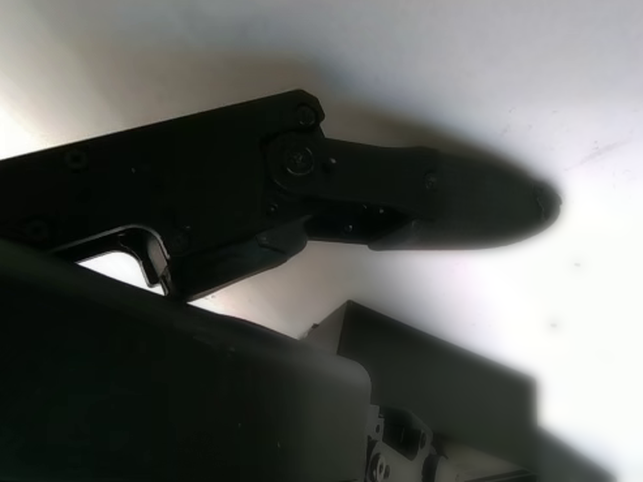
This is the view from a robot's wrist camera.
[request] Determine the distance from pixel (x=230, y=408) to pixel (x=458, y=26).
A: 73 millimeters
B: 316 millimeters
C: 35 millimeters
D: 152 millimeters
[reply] A: 73 millimeters
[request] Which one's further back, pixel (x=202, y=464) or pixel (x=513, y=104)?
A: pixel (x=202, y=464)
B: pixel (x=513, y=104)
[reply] B: pixel (x=513, y=104)
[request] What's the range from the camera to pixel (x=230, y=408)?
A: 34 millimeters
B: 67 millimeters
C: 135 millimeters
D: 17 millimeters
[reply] B: 67 millimeters
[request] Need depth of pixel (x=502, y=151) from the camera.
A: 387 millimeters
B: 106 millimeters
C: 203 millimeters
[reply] B: 106 millimeters
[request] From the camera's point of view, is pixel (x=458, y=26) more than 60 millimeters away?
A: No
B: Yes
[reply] B: Yes
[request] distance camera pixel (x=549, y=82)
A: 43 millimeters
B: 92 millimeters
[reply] B: 92 millimeters
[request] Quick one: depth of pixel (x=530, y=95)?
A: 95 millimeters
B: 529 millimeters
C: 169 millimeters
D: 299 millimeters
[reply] A: 95 millimeters
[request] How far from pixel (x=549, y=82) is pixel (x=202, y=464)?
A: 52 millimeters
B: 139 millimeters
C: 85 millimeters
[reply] C: 85 millimeters
